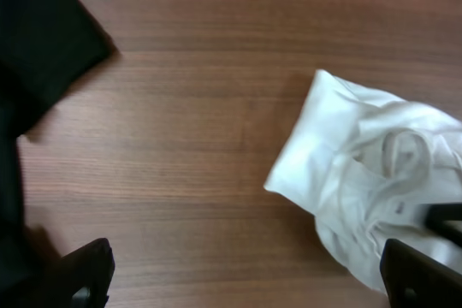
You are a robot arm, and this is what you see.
What advance is still needed to bring the fingertips level with the white cloth at <381, 156>?

Approximately 11.8 cm.

What advance is still needed to bring the fingertips level with the fabric at <40, 42>?

Approximately 18.5 cm.

Is the white cloth at <381, 156> leftward or rightward of the gripper?

Right.

On which side, left or right, of the fingers is the fabric at <40, 42>?

Left.

Up or down, going by the wrist camera, to point the end effector at the fabric at <40, 42>?

Up.

